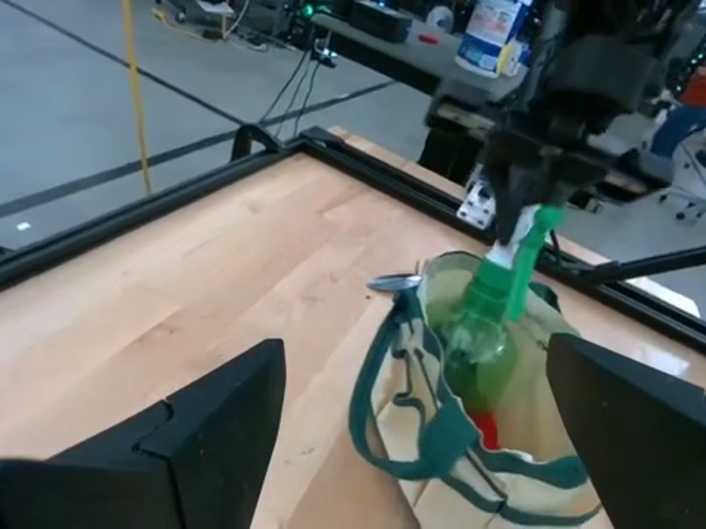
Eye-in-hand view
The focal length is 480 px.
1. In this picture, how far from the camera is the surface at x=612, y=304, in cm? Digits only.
69.6
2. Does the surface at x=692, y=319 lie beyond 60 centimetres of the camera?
yep
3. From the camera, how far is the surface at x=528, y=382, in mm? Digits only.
368
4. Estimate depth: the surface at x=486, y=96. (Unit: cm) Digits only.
33.2
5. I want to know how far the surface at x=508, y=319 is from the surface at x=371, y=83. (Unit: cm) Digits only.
433.3
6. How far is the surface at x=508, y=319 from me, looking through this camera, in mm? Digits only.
367
